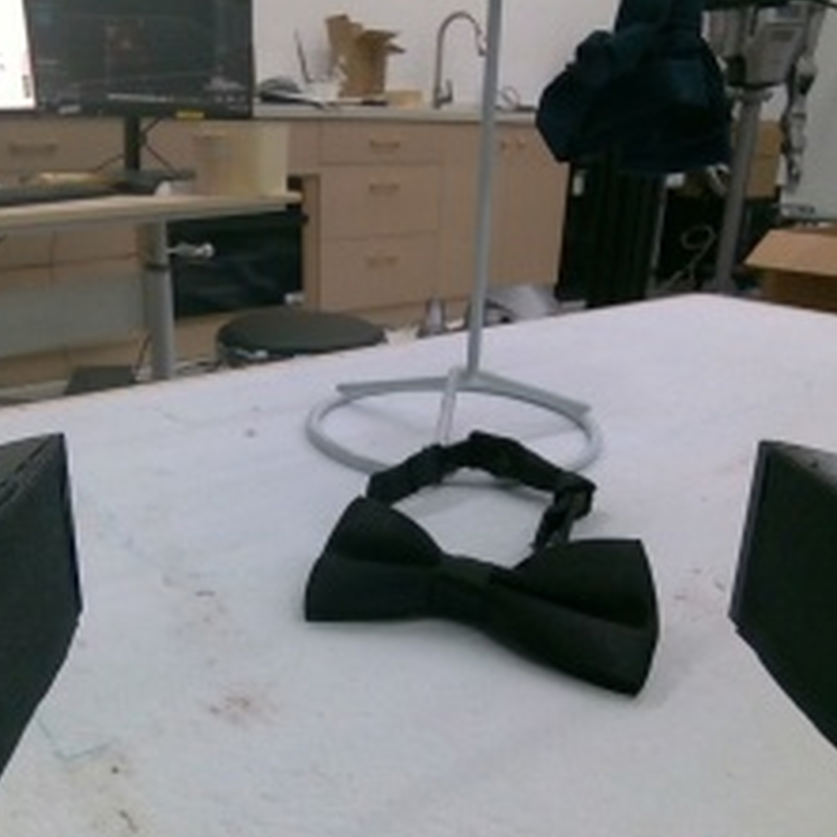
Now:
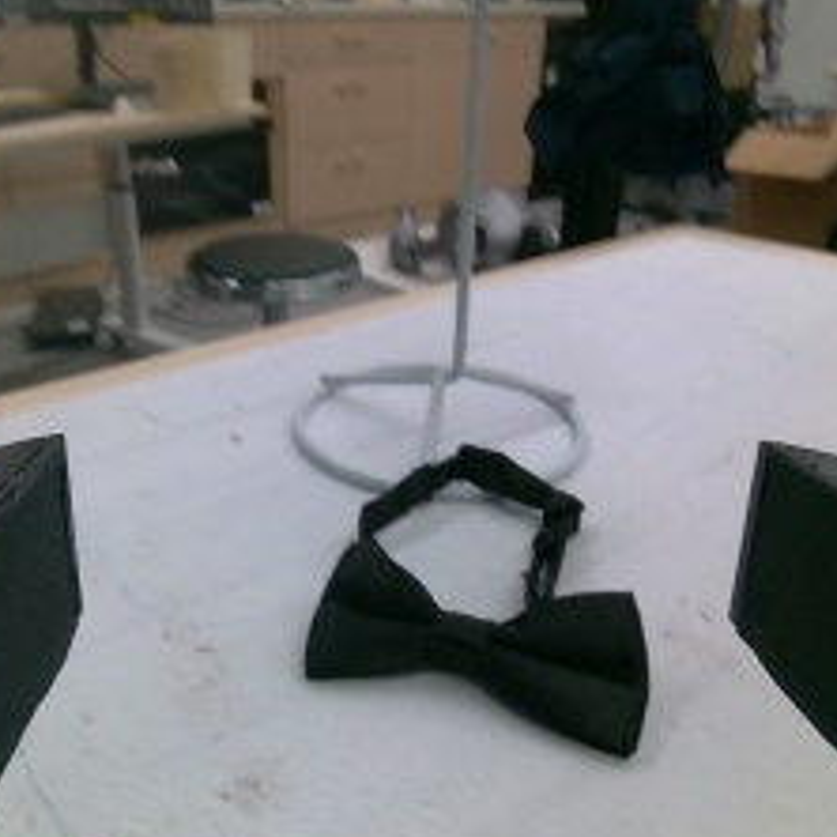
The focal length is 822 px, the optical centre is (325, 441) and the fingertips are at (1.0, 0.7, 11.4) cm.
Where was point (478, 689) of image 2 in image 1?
[480, 634]
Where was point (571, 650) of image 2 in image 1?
[578, 591]
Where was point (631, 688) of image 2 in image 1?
[640, 629]
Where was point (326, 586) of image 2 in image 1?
[329, 537]
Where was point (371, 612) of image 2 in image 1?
[373, 558]
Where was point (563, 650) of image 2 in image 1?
[570, 591]
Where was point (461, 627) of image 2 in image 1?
[465, 569]
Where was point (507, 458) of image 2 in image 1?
[518, 443]
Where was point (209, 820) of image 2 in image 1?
[195, 729]
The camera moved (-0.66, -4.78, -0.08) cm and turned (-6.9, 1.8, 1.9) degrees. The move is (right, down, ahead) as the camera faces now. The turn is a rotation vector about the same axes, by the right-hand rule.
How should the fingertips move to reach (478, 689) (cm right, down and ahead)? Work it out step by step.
In image 1: (480, 634)
Lens distortion: small
Without the rotation = (480, 634) rotated by (6.9, -1.8, -1.9) degrees = (455, 527)
Disparity in y = 527 − 689 = -162 px
Pixels from centre = 527 − 441 = 86 px
Depth = (focal length × move down − pixels from centre × move ahead) ÷ disparity = (822 × (-4.78) − 86 × (-0.08)) ÷ (-162) = (-3929.16 − (-6.88)) ÷ (-162) = -3922.28 ÷ (-162) = 24.2 cm
Right of the camera = (x − centre x) × depth ÷ focal length = (478 − 325) × 24.2 ÷ 822 = 4.5 cm
Down from the camera = (y − centre y) × depth ÷ focal length = (689 − 441) × 24.2 ÷ 822 = 7.3 cm
From the fingertips = (right, down, depth) − fingertips = (4.5, 7.3, 24.2) − (1.0, 0.7, 11.4) = (3.5, 6.6, 12.8) cm
Between the fingers? no
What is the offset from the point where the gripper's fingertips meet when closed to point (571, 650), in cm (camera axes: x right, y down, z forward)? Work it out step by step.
In image 1: (578, 591)
Lens distortion: small
Without the rotation = (578, 591) rotated by (6.9, -1.8, -1.9) degrees = (550, 482)
Disparity in y = 482 − 650 = -168 px
Pixels from centre = 482 − 441 = 41 px
Depth = (focal length × move down − pixels from centre × move ahead) ÷ disparity = (822 × (-4.78) − 41 × (-0.08)) ÷ (-168) = (-3929.16 − (-3.28)) ÷ (-168) = -3925.88 ÷ (-168) = 23.4 cm
Right of the camera = (x − centre x) × depth ÷ focal length = (571 − 325) × 23.4 ÷ 822 = 7.0 cm
Down from the camera = (y − centre y) × depth ÷ focal length = (650 − 441) × 23.4 ÷ 822 = 5.9 cm
From the fingertips = (right, down, depth) − fingertips = (7.0, 5.9, 23.4) − (1.0, 0.7, 11.4) = (6.0, 5.2, 12.0) cm
Between the fingers? no
